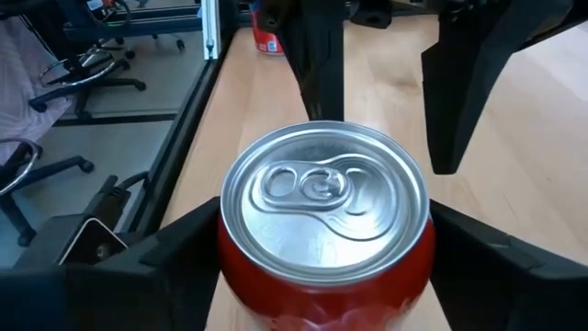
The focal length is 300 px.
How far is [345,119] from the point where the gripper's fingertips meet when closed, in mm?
204

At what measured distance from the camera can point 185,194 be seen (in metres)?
0.249

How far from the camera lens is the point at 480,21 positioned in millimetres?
130

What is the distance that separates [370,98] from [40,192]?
1.716m

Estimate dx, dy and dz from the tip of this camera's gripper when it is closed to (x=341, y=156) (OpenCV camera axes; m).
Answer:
(0.003, -0.021, -0.022)

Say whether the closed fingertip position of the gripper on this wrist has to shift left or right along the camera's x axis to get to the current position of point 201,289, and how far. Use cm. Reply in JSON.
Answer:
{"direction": "left", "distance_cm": 3.8}

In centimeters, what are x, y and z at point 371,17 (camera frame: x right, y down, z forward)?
(4.2, -8.0, 16.2)

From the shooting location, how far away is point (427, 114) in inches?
5.97

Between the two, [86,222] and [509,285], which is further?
[86,222]

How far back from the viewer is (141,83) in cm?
204.8

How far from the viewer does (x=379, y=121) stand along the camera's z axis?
0.956ft

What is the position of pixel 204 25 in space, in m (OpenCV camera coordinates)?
(-0.126, -0.197, 0.420)

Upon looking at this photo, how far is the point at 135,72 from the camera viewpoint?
7.344ft

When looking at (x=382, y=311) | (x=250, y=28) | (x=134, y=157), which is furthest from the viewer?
(x=134, y=157)

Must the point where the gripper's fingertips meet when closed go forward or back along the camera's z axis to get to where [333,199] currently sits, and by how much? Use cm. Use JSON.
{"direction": "back", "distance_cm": 3.3}

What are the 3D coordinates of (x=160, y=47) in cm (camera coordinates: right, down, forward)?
(-113.6, -100.5, 254.4)

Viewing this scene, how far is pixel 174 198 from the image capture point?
0.247 m

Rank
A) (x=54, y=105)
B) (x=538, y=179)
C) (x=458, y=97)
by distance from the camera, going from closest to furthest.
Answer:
(x=458, y=97) < (x=538, y=179) < (x=54, y=105)

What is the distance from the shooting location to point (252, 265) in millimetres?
68

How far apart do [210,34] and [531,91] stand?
15.49 inches

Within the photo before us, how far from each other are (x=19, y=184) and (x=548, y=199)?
71.36 inches

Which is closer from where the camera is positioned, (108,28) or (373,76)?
(373,76)

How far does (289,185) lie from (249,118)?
246 millimetres

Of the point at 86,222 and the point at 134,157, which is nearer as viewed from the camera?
the point at 86,222

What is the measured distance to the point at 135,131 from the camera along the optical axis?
1.714 metres
